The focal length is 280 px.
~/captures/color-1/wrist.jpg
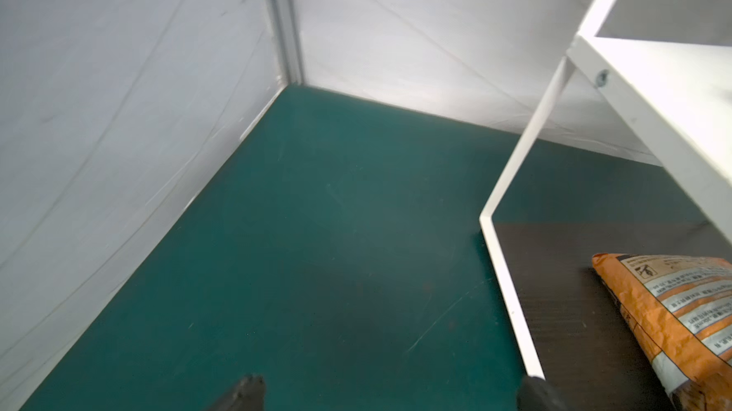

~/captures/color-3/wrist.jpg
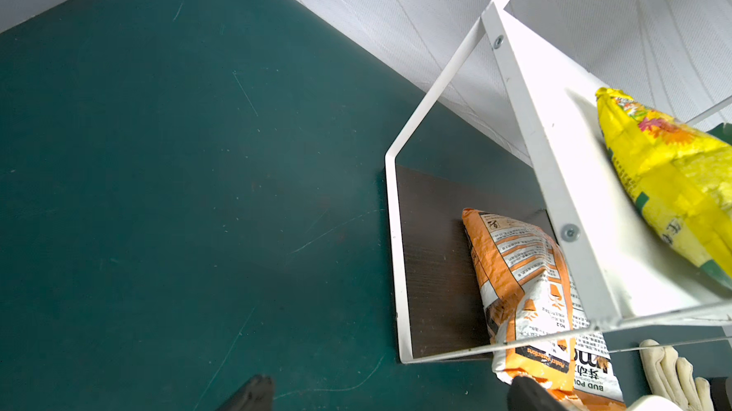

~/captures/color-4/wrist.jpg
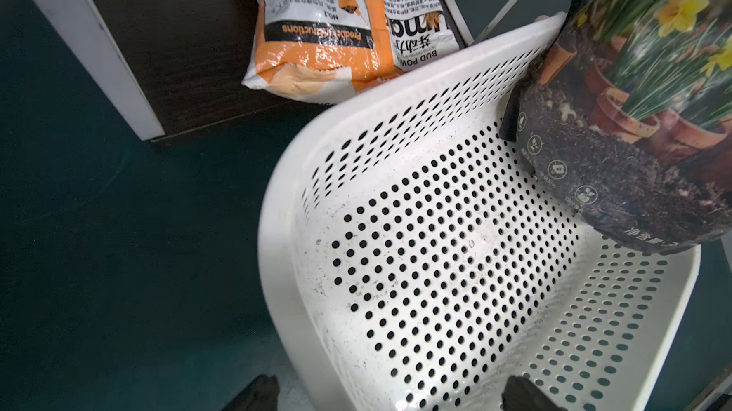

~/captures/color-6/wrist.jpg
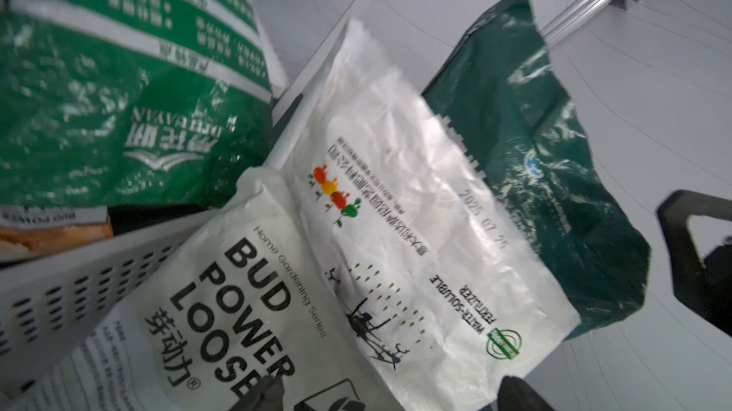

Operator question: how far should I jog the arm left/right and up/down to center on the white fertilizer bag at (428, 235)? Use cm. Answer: right 1.8 cm; up 2.6 cm
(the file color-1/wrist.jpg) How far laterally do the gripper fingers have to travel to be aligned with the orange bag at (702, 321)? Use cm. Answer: right 21.0 cm
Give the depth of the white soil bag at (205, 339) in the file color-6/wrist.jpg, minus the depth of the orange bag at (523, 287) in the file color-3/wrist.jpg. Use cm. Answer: -11.1 cm
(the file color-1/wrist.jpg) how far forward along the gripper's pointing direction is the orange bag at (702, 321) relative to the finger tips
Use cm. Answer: 8.0 cm
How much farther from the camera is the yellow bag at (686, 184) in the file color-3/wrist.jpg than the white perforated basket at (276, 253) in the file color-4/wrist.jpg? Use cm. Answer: 2.3 cm
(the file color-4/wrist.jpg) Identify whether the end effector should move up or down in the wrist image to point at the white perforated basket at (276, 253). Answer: up
